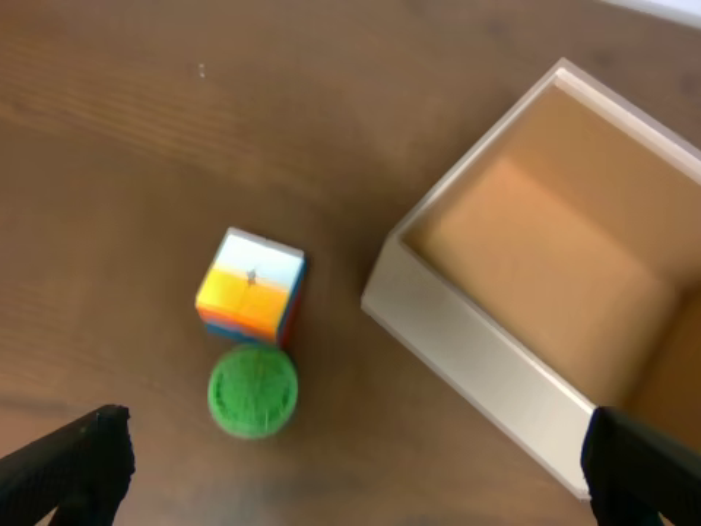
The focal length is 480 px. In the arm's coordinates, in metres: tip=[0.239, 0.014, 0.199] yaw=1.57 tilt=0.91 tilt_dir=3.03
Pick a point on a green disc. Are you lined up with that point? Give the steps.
Green disc: pixel (254, 382)
Where the gripper would land, going straight down: (299, 468)
Gap right in the picture: about -0.029 m
Gap up in the picture: about 0.046 m
Picture right, in the arm's axes = (cos(yaw), sin(yaw)) = (cos(1.57), sin(1.57)) = (0.001, 1.000)
Picture up, in the arm's axes = (-sin(yaw), cos(yaw)) = (-1.000, 0.001)
Move = gap right * picture right + gap up * picture up = -0.029 * (0.001, 1.000) + 0.046 * (-1.000, 0.001) = (-0.046, -0.029) m
Target = tip + move = (0.239, 0.014) + (-0.046, -0.029) = (0.193, -0.015) m
Distance to move = sqrt((-0.046)^2 + (-0.029)^2) = 0.054 m
Lined up (within 0.02 m)? 0.054 >= 0.02, so no
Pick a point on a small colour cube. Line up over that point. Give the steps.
Small colour cube: pixel (249, 292)
Where the gripper would land, going straight down: (299, 468)
Gap right in the picture: about -0.035 m
Gap up in the picture: about 0.091 m
Picture right, in the arm's axes = (cos(yaw), sin(yaw)) = (cos(1.57), sin(1.57)) = (0.001, 1.000)
Picture up, in the arm's axes = (-sin(yaw), cos(yaw)) = (-1.000, 0.001)
Move = gap right * picture right + gap up * picture up = -0.035 * (0.001, 1.000) + 0.091 * (-1.000, 0.001) = (-0.091, -0.035) m
Target = tip + move = (0.239, 0.014) + (-0.091, -0.035) = (0.148, -0.021) m
Distance to move = sqrt((-0.091)^2 + (-0.035)^2) = 0.097 m
Lined up to begin with (within 0.02 m)? 0.097 >= 0.02, so no
